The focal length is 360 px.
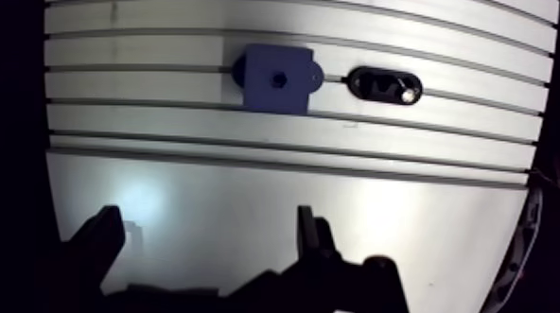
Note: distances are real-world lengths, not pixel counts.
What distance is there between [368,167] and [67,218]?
487 millimetres

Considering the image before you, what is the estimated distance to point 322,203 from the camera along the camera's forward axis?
51.6 cm

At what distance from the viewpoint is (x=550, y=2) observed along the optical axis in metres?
0.42

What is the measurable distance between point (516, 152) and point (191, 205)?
52.0 cm

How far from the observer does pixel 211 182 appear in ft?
1.65

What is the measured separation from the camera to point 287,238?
0.54 meters

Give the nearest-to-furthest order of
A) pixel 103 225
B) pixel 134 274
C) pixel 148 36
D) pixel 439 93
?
pixel 103 225, pixel 148 36, pixel 439 93, pixel 134 274

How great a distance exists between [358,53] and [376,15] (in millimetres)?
58

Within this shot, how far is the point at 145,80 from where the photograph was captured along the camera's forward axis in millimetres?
466

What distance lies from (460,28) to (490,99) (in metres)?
0.12

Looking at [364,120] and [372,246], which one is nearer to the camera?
[364,120]

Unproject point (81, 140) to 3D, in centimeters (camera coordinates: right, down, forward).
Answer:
(-30.1, -2.7, 49.2)

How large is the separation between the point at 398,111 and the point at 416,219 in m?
0.17

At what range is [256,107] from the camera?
0.41m

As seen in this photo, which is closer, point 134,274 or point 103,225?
point 103,225

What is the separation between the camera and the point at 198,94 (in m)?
0.47

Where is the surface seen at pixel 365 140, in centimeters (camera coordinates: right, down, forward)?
(11.9, -2.3, 49.5)

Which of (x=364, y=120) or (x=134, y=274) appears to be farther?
(x=134, y=274)

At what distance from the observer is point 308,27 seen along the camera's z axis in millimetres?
446

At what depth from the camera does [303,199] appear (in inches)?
20.22

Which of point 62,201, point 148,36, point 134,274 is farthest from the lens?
point 134,274

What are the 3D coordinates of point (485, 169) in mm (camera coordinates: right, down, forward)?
(328, 18, 511)

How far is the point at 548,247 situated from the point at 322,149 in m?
2.10
